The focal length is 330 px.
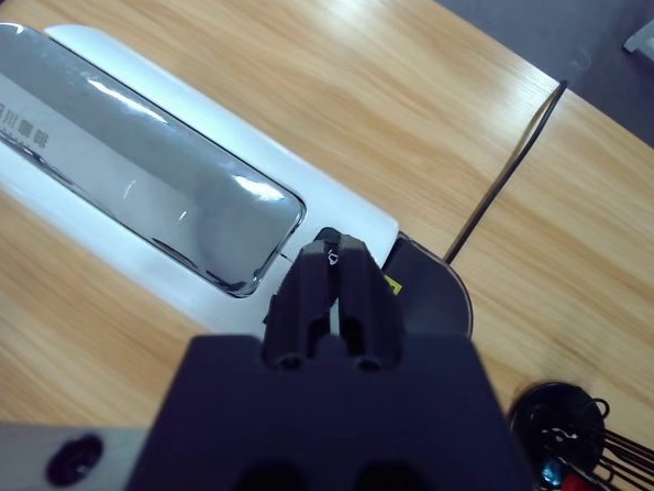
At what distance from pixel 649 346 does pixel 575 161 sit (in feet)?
0.751

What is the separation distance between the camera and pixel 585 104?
392 mm

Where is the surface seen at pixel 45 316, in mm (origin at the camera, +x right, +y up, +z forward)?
(-293, -74, 335)

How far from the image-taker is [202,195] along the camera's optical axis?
13.7 cm

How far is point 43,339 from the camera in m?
0.332

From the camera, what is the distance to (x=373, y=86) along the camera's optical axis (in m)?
0.383

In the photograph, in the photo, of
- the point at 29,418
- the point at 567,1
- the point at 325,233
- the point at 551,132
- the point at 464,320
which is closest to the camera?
the point at 325,233

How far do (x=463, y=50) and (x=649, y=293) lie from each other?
358 millimetres

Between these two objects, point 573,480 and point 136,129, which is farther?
point 573,480

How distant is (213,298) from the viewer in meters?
0.136

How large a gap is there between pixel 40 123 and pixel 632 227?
53.6 cm

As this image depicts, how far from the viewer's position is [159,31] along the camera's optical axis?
38.2cm

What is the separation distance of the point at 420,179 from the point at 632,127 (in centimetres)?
141.0

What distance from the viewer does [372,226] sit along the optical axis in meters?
0.147

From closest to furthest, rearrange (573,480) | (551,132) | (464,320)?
(464,320), (573,480), (551,132)

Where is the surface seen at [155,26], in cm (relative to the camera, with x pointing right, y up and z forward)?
(-19.7, 25.1, 38.2)

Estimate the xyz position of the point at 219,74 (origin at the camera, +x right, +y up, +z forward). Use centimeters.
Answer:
(-12.2, 19.3, 37.8)

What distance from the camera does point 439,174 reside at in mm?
373

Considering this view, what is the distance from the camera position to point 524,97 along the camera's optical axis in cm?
38.9

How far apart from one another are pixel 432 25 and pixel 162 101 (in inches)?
14.75

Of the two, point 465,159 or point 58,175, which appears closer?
point 58,175

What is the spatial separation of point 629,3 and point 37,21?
6.479 feet

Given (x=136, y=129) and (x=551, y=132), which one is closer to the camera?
(x=136, y=129)
